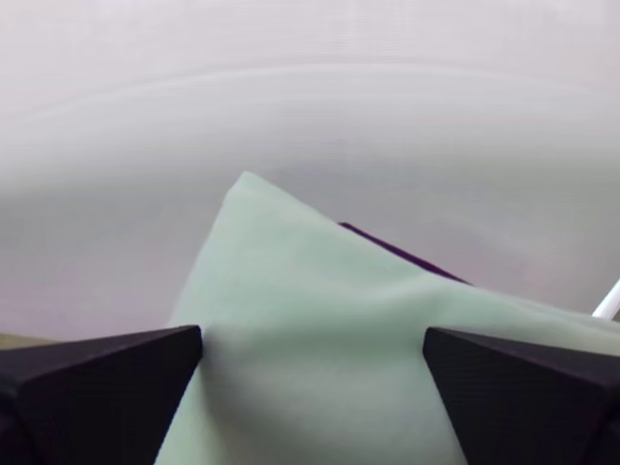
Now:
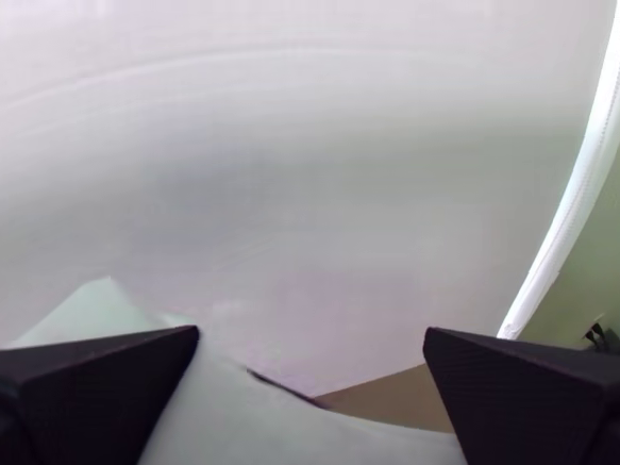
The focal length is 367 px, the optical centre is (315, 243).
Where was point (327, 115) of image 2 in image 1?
[492, 128]
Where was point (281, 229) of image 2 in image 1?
[448, 206]
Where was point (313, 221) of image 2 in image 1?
[470, 204]
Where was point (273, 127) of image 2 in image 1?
[457, 132]
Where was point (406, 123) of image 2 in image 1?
[542, 141]
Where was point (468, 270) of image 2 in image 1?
[569, 264]
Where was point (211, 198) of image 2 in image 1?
[407, 176]
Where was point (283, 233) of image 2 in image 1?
[449, 210]
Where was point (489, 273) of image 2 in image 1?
[584, 271]
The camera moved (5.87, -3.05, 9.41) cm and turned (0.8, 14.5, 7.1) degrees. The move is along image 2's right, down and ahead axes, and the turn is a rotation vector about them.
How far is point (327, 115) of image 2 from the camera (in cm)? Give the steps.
Same point in image 1: (492, 128)
Lens distortion: too large to triangulate
Depth ~ 21.7 cm
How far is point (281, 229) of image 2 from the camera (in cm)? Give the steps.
Same point in image 1: (448, 206)
Lens distortion: too large to triangulate
Depth ~ 25.7 cm
